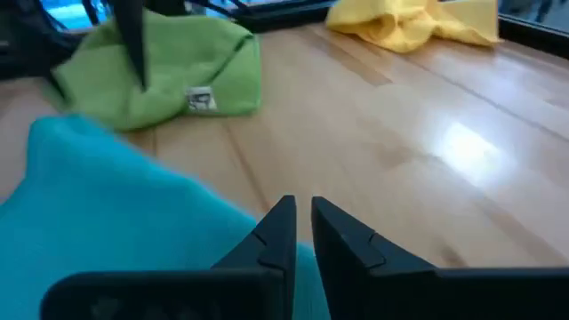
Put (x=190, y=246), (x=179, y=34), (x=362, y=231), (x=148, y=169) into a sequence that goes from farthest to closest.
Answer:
(x=179, y=34), (x=148, y=169), (x=190, y=246), (x=362, y=231)

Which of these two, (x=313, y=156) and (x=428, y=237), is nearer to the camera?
(x=428, y=237)

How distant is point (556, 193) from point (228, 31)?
289mm

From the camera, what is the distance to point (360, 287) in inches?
2.41

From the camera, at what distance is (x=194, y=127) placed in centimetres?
23.6

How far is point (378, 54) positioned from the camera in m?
0.33

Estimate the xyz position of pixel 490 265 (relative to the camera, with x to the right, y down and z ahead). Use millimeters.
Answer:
(98, 50, 136)

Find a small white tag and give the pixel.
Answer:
[200, 98]

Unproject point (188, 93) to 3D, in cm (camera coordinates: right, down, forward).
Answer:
(-8.0, -5.6, 24.4)

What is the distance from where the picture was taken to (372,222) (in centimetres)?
15.7

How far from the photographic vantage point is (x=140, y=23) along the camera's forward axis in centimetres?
17.7

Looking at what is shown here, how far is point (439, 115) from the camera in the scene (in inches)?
9.07

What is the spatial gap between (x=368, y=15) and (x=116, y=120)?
296 millimetres

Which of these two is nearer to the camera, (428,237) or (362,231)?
(362,231)

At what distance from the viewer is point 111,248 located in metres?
0.14

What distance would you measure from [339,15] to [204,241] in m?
0.33

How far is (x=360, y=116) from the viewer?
23.4 cm

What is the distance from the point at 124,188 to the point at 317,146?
125mm
